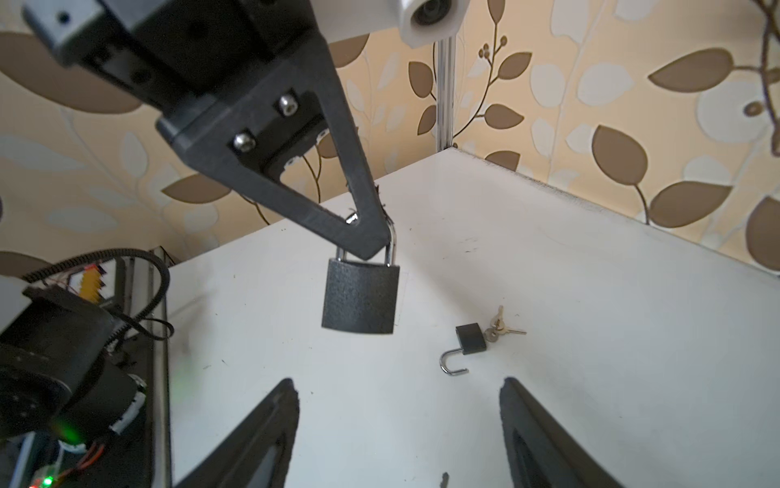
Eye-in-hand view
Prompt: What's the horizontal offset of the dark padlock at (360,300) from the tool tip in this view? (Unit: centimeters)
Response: left 1.6 centimeters

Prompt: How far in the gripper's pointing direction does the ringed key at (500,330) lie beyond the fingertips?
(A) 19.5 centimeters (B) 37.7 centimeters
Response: A

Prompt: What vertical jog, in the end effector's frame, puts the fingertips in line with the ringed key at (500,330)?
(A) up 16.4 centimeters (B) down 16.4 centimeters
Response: B

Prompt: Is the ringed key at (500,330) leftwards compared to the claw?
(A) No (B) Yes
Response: A

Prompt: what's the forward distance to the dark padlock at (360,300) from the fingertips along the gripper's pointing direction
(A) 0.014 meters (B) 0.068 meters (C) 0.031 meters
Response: C

